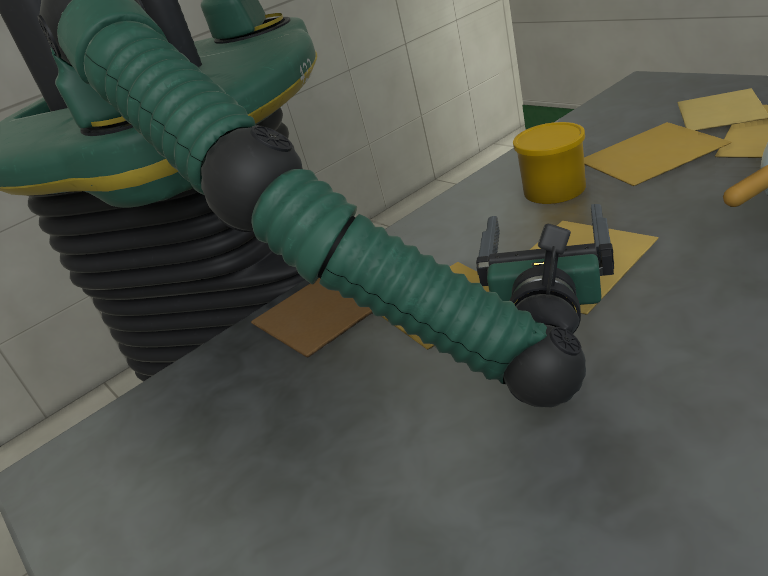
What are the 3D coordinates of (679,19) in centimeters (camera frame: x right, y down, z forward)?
(90.9, -82.6, 204.7)

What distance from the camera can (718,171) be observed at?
3.145 feet

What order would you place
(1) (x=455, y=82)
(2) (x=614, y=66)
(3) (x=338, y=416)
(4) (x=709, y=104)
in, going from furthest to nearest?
(1) (x=455, y=82), (2) (x=614, y=66), (4) (x=709, y=104), (3) (x=338, y=416)

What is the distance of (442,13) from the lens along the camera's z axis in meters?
2.744

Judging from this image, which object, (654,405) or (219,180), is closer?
(219,180)

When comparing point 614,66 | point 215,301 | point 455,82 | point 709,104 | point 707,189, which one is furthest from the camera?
point 455,82

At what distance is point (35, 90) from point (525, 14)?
167.7cm

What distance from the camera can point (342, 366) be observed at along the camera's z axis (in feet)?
2.587

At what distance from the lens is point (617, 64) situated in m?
2.283

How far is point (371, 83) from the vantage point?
2.609 m

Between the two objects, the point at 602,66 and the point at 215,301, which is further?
the point at 602,66

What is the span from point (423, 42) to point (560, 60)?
0.584 metres

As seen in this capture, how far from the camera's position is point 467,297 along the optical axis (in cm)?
55.9

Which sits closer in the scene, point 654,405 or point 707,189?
point 654,405

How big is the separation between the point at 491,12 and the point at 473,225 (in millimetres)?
2245

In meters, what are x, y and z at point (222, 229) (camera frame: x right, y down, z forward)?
(-0.227, -0.082, 0.934)

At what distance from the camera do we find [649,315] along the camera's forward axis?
731mm

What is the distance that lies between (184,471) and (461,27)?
100.54 inches

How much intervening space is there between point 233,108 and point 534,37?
7.014 ft

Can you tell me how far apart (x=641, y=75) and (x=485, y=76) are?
1.720 m

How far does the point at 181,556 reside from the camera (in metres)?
0.608

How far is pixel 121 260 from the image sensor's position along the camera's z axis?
97.5cm

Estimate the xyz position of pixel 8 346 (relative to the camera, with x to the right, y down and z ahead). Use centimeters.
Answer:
(-113.4, 17.7, 200.9)
